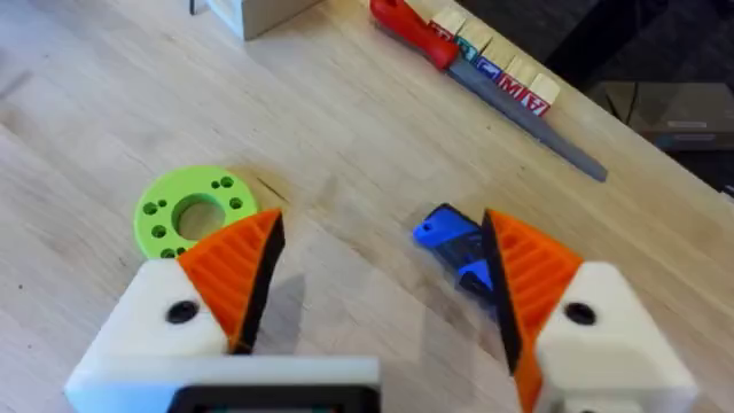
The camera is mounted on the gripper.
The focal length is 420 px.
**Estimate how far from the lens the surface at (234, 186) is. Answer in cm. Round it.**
33

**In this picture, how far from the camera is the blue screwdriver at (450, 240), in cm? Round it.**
34

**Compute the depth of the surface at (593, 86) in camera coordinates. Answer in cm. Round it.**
128

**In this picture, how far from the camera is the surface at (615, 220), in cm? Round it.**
43

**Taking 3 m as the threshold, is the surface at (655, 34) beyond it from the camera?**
nope

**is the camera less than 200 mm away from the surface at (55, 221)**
nope

